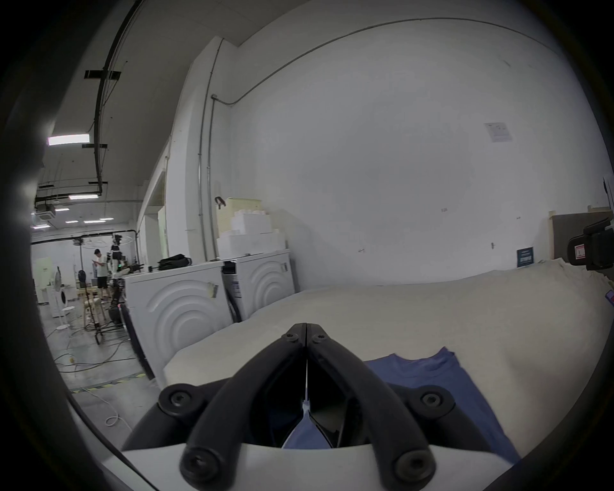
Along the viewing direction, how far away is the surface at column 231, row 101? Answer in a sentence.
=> The depth of the surface at column 231, row 101 is 81.0 inches.
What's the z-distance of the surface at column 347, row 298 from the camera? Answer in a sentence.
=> The camera sees the surface at column 347, row 298 at a depth of 40.6 inches.
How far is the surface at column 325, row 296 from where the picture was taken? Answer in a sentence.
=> The distance from the camera to the surface at column 325, row 296 is 44.2 inches.
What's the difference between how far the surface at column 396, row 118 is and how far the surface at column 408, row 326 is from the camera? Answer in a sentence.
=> The depth offset of the surface at column 396, row 118 relative to the surface at column 408, row 326 is 19.7 inches.
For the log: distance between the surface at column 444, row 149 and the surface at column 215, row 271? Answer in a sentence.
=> A straight line from the surface at column 444, row 149 to the surface at column 215, row 271 would be 66.6 inches long.
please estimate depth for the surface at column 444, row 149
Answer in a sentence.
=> The z-distance from the camera to the surface at column 444, row 149 is 35.7 inches.
